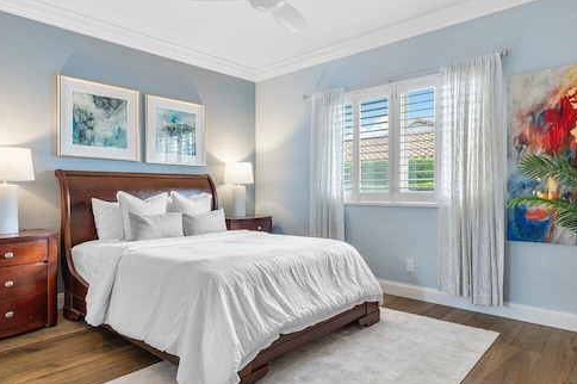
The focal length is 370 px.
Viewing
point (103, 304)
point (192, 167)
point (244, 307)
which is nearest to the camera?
point (244, 307)

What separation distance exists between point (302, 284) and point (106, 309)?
57.9 inches

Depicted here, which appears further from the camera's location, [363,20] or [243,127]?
[243,127]

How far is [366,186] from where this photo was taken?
171 inches

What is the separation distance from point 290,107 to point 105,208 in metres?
2.69

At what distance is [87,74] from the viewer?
3.92 m

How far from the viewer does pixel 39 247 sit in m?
3.18

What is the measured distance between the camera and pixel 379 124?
4.24m

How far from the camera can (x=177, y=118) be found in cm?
465

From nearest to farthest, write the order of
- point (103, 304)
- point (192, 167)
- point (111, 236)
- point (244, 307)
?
1. point (244, 307)
2. point (103, 304)
3. point (111, 236)
4. point (192, 167)

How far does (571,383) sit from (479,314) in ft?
4.04

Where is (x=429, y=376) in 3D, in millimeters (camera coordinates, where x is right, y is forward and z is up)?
(879, 2300, -1146)

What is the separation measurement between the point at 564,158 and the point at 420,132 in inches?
51.1

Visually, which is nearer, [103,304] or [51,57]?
[103,304]

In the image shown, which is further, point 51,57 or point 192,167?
point 192,167

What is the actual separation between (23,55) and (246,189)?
2944mm

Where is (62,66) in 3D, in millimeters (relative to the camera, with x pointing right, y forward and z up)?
(-2244, 3753, 1249)

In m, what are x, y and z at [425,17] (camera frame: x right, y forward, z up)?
(1.38, 3.77, 1.76)

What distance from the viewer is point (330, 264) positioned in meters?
2.88

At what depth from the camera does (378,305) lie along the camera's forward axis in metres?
3.27

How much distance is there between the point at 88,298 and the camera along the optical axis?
287 cm

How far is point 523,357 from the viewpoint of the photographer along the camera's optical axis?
2552mm

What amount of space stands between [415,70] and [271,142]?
2251 mm
